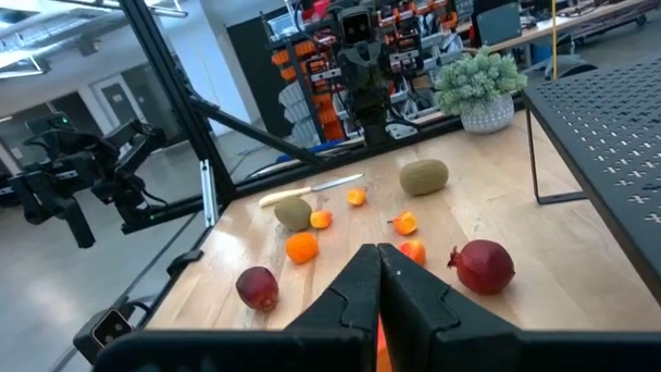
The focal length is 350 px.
- In the camera view, which way is the smooth brownish-green oval fruit at (424, 173) from the black perforated plate at (611, 113): left or right?
= left
- On the screen, to get to the black perforated plate at (611, 113), which vertical direction does the smooth brownish-green oval fruit at (424, 173) need to take?
= up
- Does the black perforated plate at (611, 113) lie closer to the camera than the smooth brownish-green oval fruit at (424, 173), or farther from it?
= closer
